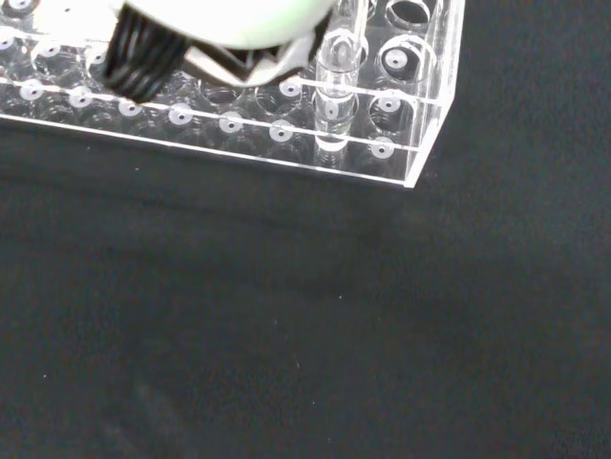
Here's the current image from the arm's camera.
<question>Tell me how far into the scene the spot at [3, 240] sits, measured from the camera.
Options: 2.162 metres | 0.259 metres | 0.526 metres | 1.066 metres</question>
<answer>0.259 metres</answer>
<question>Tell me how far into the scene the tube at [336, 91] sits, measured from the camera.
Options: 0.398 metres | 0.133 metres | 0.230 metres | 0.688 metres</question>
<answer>0.230 metres</answer>
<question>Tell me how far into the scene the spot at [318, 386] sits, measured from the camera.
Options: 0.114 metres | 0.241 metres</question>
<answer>0.241 metres</answer>
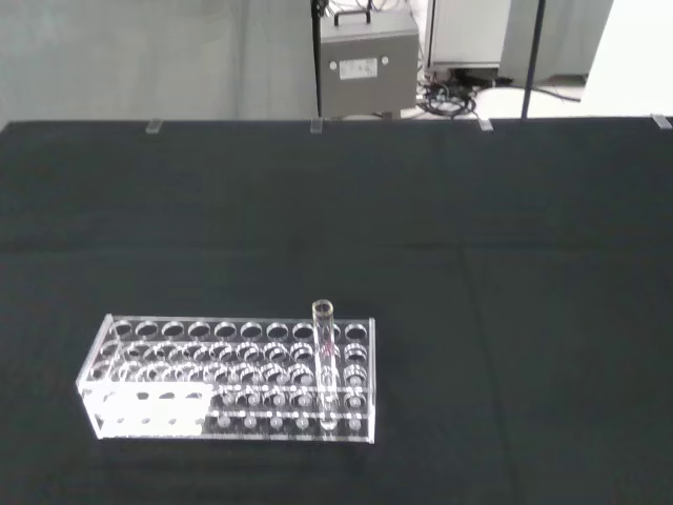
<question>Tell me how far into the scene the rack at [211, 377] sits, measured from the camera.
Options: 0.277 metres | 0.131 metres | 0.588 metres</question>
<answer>0.588 metres</answer>
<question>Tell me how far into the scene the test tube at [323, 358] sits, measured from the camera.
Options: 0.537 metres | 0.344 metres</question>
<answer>0.537 metres</answer>
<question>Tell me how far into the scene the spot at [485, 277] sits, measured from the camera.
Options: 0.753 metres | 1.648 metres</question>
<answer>0.753 metres</answer>
